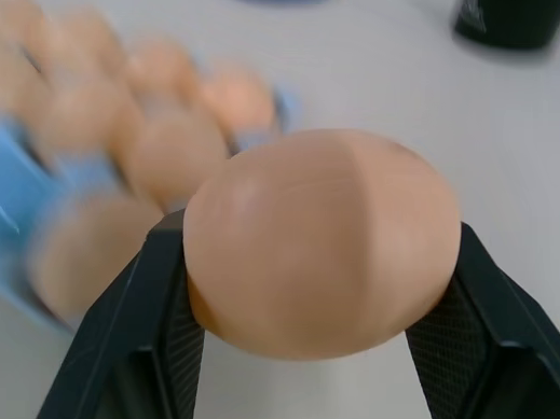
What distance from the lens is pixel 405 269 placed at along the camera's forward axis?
2.48 inches

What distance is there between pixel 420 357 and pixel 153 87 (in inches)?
6.82

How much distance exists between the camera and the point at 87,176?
0.528ft

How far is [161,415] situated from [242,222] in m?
0.031

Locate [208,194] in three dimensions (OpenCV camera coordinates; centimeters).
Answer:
(-1.2, -0.3, 7.3)

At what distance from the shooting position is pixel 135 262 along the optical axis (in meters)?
0.071

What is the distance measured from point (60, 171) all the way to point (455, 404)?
0.508 ft

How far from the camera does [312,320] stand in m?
0.063

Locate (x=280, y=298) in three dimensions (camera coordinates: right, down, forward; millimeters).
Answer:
(0, 13, 64)

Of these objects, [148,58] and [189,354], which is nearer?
[189,354]

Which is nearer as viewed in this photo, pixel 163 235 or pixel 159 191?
pixel 163 235

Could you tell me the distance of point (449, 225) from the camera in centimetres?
6.9

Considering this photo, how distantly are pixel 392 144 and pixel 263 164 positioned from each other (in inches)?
0.92

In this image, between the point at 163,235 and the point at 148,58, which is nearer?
the point at 163,235

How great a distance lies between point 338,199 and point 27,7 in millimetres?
263

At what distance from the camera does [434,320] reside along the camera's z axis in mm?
74

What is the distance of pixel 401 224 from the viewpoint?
0.064 m

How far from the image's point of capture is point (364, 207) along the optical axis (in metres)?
0.063

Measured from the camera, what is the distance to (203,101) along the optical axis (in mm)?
195

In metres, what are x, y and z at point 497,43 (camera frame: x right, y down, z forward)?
(0.174, -0.133, 0.332)
